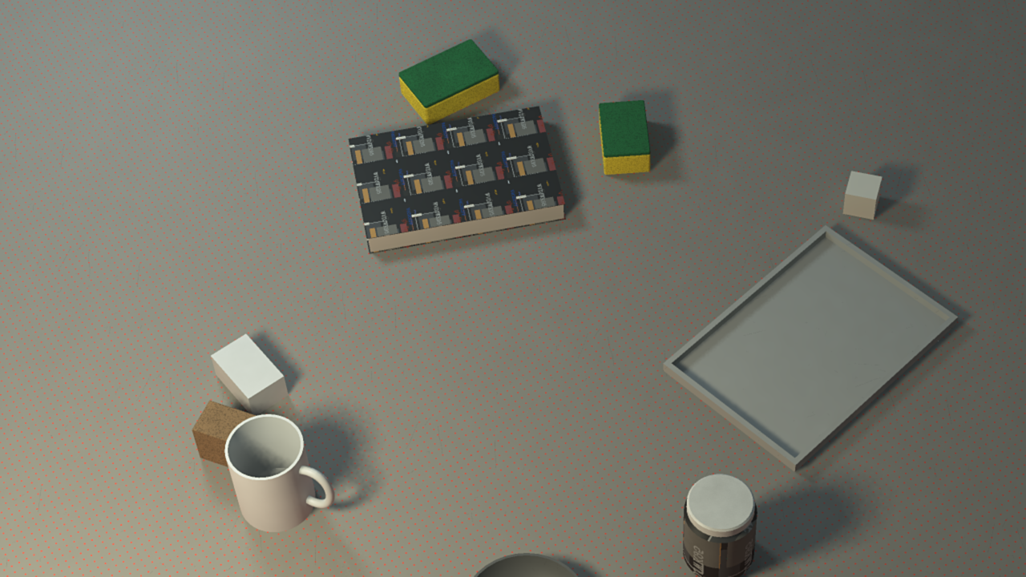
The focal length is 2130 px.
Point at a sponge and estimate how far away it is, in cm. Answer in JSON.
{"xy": [624, 137], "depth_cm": 269.5}
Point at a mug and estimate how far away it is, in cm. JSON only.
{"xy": [270, 457], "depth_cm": 243.7}
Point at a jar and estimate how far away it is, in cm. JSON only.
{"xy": [719, 526], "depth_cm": 225.8}
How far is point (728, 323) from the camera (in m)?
2.552
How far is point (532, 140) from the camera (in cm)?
271.2
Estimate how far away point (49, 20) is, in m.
2.934
